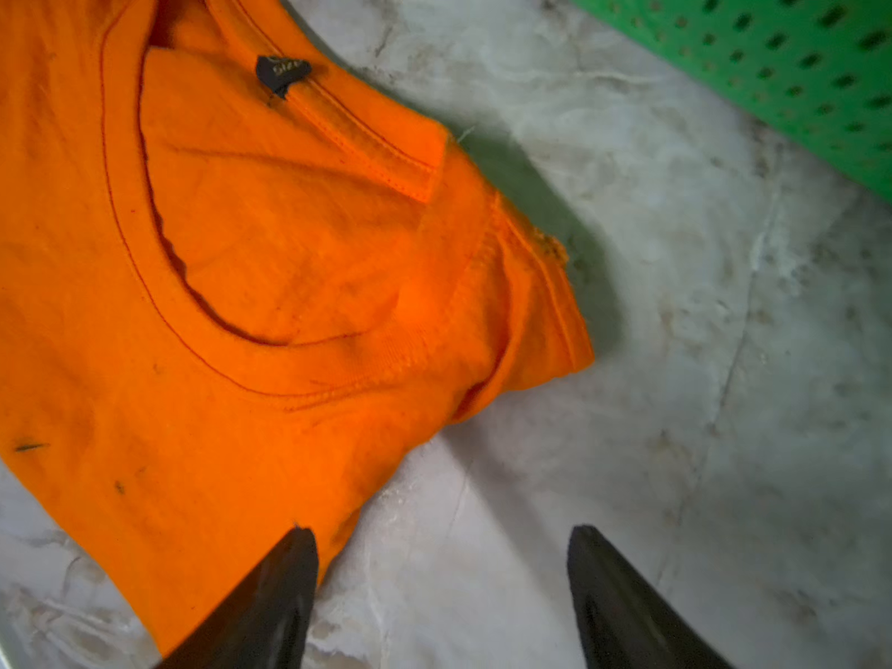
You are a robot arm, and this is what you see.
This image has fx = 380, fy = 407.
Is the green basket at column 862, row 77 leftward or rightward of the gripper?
Right for the green basket at column 862, row 77.

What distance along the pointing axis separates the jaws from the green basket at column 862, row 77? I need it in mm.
23mm along the approach axis.

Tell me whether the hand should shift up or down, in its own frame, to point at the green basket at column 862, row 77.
The gripper should go up.

